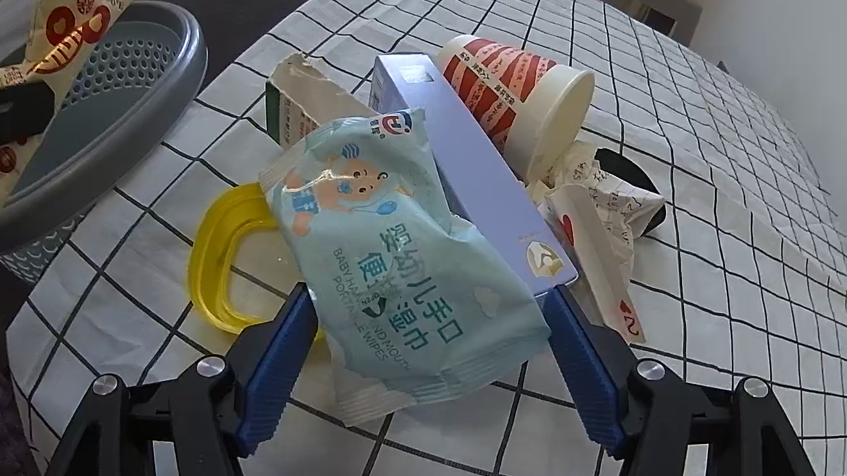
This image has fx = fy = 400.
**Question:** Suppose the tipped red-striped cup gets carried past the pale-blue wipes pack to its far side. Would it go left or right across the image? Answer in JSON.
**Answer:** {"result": "left"}

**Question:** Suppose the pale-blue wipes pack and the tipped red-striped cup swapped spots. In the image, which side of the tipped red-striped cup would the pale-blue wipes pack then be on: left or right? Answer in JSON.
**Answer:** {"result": "right"}

